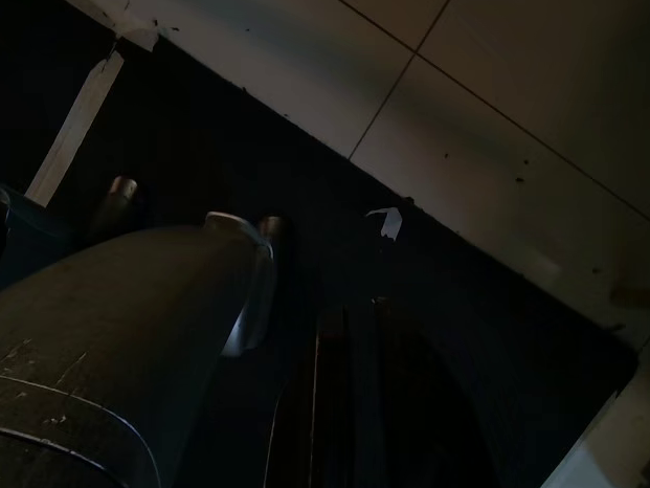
From the look of it, the white floor tiles near (492, 111) are 0.604 m from the camera.
The white floor tiles near (492, 111) and the spot at (289, 179) sit about 0.308 m from each other.
Relative to the camera, the spot at (81, 463) sits at a depth of 0.098 m.
